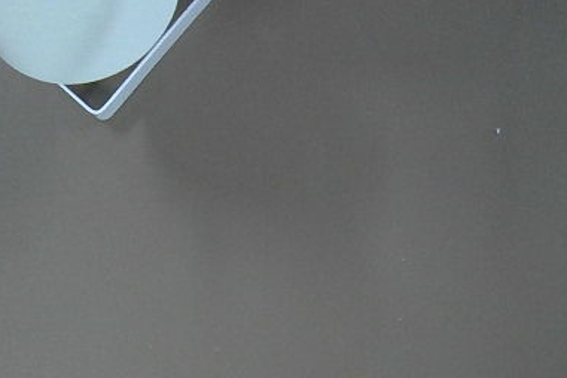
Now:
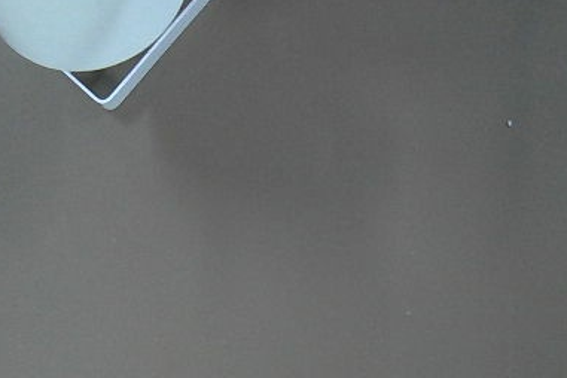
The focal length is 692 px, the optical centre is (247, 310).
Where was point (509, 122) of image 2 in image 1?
[498, 130]
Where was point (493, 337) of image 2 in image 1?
[483, 341]
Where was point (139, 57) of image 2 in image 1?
[131, 68]
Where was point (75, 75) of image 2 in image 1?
[69, 87]
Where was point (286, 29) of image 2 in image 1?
[277, 39]
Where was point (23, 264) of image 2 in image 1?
[18, 272]
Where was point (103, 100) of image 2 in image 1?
[96, 111]
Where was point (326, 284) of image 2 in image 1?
[318, 291]
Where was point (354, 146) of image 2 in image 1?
[345, 154]
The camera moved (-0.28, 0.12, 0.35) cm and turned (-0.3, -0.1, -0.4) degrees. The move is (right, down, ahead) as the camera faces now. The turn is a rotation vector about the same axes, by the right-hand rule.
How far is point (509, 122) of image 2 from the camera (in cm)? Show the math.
Same point in image 1: (498, 130)
Lens distortion: small
With the camera's turn undone = (498, 130) rotated by (0.3, 0.1, 0.4) degrees = (501, 128)
Disparity in x = 501 - 509 = -8 px, too small to triangulate
Depth: about 31.8 cm
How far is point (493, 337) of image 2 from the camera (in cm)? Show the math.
Same point in image 1: (483, 341)
Lens distortion: small
With the camera's turn undone = (483, 341) rotated by (0.3, 0.1, 0.4) degrees = (484, 339)
Disparity in x = 484 - 493 = -9 px, too small to triangulate
Depth: about 32.5 cm
